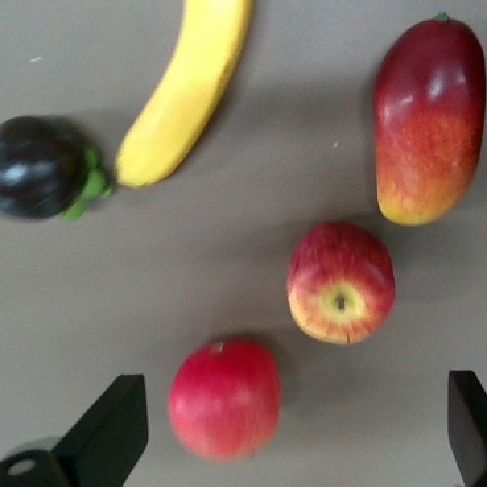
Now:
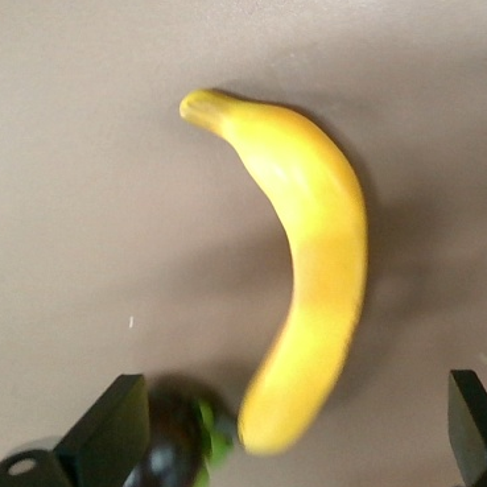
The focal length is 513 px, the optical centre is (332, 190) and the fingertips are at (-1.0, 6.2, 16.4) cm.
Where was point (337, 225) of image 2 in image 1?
out of view
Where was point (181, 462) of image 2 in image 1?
[61, 178]
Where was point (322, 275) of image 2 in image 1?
[207, 15]
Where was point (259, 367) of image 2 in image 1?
[141, 111]
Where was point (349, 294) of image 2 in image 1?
[227, 35]
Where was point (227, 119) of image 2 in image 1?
out of view
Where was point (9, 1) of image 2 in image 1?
out of view
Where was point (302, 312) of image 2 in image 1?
[184, 50]
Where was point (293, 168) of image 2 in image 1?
out of view
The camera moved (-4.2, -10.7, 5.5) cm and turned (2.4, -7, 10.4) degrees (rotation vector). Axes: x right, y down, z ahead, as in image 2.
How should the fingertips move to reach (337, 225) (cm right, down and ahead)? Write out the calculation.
Match in image 1: out of view, so can't triangulate
Depth by eye ≈ 21.9 cm
Right of the camera = (x - centre x) * depth / focal length = (337 - 332) * 21.9 / 513 = 0.2 cm
Down from the camera = (y - centre y) * depth / focal length = (225 - 190) * 21.9 / 513 = 1.5 cm
From the fingertips = (right, down, depth) - fingertips = (0.2, 1.5, 21.9) - (-1.0, 6.2, 16.4) = (1.2, -4.7, 5.5) cm
Would closing now pinch that exact spot? no
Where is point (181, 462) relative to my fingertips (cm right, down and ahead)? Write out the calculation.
Match in image 1: (61, 178)
Lens distortion: small
With the camera's turn undone = (61, 178) rotated by (-2.4, 7, -10.4) degrees = (140, 241)
Disparity in y = 241 - 462 = -221 px
Pixels from centre = 241 - 190 = 51 px
Depth = (focal length * move down - pixels from centre * move ahead) / disparity = (513 * (-10.7) - 51 * 5.5) / (-221) = (-5489.1 - 280.5) / (-221) = -5769.6 / (-221) = 26.1 cm
Right of the camera ≈ -7.8 cm
Down from the camera ≈ 14.0 cm
From the fingertips = (right, down, depth) - fingertips = (-7.8, 14.0, 26.1) - (-1.0, 6.2, 16.4) = (-6.8, 7.8, 9.7) cm
Would closing now pinch that exact spot? no
